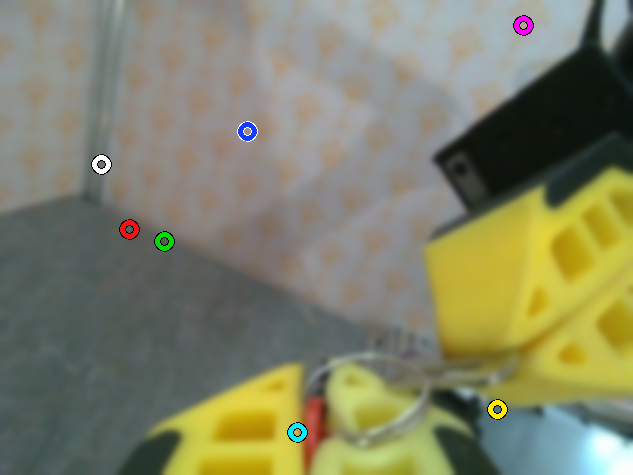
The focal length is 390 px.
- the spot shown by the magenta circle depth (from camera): 0.591 m
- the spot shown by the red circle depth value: 0.792 m
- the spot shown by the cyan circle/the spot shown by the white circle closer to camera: the spot shown by the cyan circle
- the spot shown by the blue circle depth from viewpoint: 0.757 m
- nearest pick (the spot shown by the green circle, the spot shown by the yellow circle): the spot shown by the yellow circle
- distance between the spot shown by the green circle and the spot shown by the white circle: 0.239 m
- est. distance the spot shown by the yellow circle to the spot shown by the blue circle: 0.685 m
